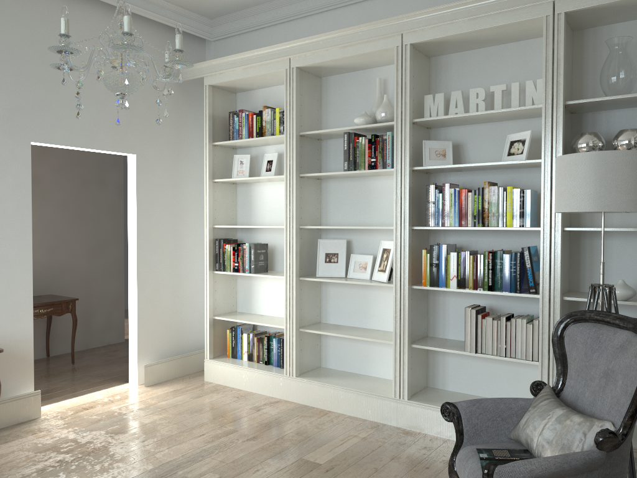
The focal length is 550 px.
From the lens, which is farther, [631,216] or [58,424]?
[58,424]

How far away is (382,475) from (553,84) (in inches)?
96.8

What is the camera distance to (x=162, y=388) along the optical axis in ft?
15.5

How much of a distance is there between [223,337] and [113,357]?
4.91 ft

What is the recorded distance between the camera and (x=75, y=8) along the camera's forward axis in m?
4.28

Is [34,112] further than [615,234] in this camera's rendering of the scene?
Yes

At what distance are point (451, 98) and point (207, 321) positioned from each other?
2805 millimetres

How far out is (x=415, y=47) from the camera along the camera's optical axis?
3816mm

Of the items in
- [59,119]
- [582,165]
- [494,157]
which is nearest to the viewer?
[582,165]

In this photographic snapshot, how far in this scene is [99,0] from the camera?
4.45 metres

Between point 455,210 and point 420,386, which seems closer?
point 455,210

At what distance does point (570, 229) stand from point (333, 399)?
2073 millimetres

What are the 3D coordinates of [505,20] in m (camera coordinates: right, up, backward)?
(1.14, 1.33, -3.35)

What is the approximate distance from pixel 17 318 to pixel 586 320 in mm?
3685

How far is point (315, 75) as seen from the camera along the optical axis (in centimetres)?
454

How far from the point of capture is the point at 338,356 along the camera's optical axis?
180 inches

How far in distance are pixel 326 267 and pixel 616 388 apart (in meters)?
2.53

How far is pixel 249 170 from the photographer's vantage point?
4897mm

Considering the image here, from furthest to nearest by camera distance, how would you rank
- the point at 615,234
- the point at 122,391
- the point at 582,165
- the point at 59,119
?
1. the point at 122,391
2. the point at 59,119
3. the point at 615,234
4. the point at 582,165

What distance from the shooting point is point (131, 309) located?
4.83 meters

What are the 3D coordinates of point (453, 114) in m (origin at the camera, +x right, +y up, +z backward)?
(0.91, 0.84, -3.73)

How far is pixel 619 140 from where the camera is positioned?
10.0ft

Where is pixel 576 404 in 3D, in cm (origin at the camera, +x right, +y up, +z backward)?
(112, -72, -238)
